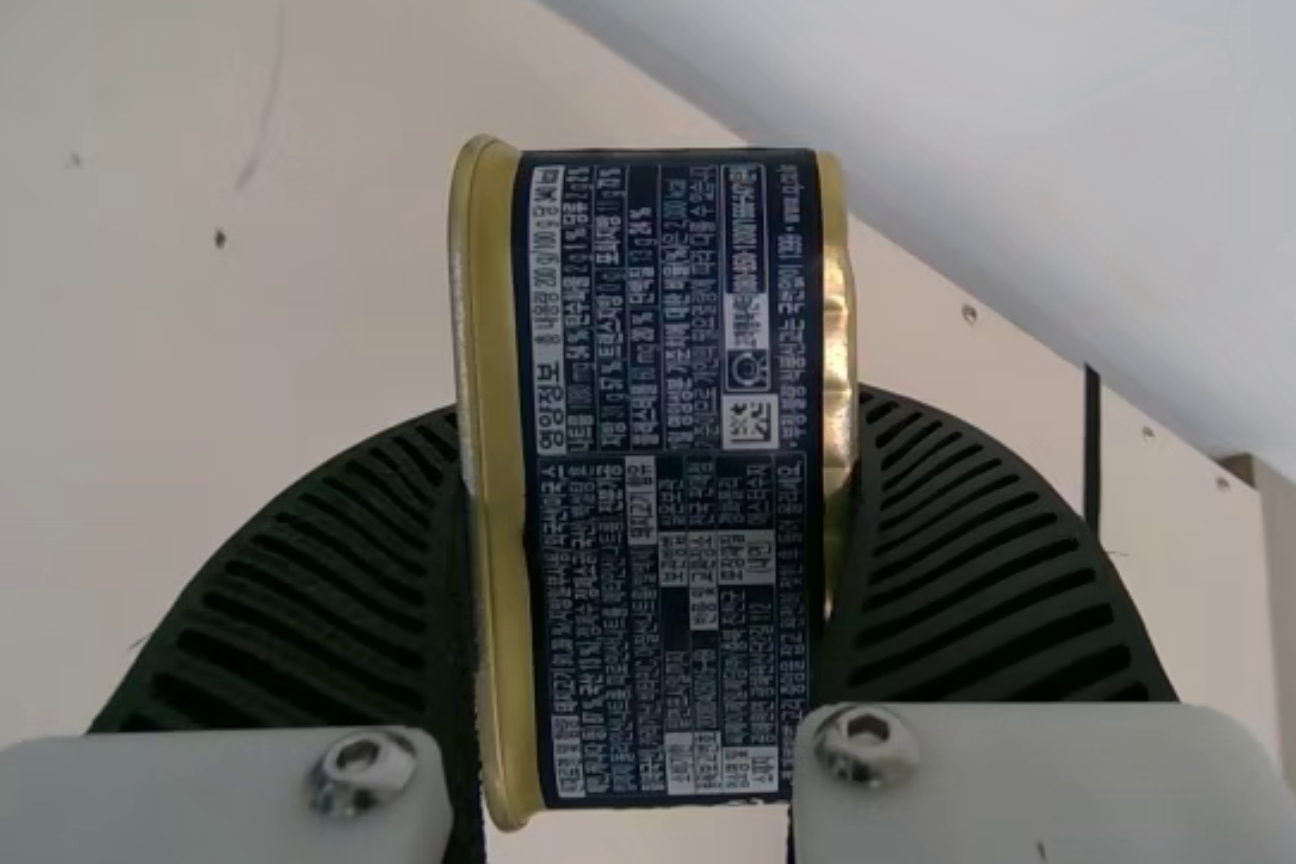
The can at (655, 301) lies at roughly 106 millimeters from the camera.
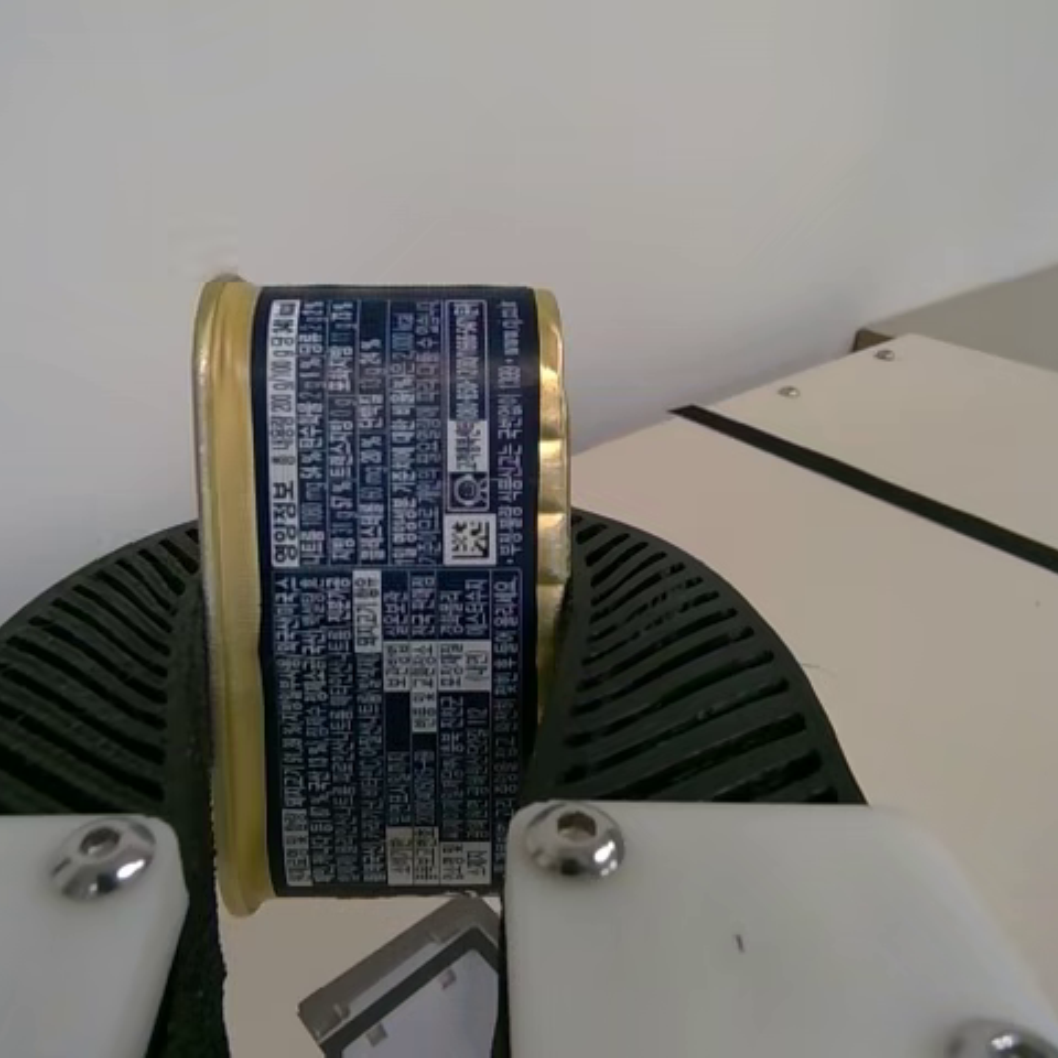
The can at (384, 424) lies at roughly 104 millimeters from the camera.
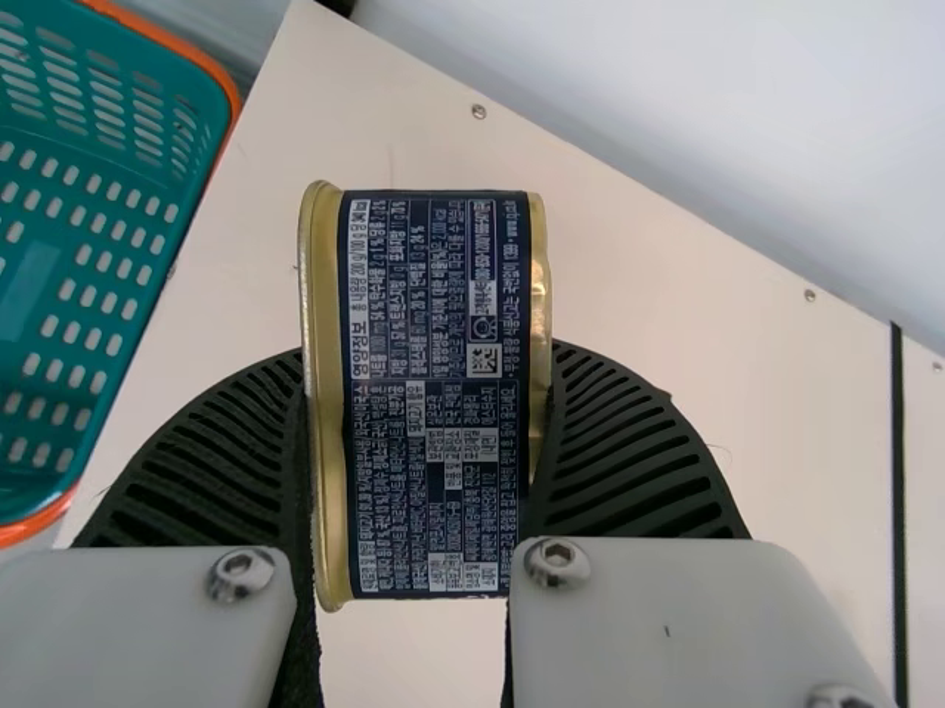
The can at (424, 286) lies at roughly 110 millimeters from the camera.
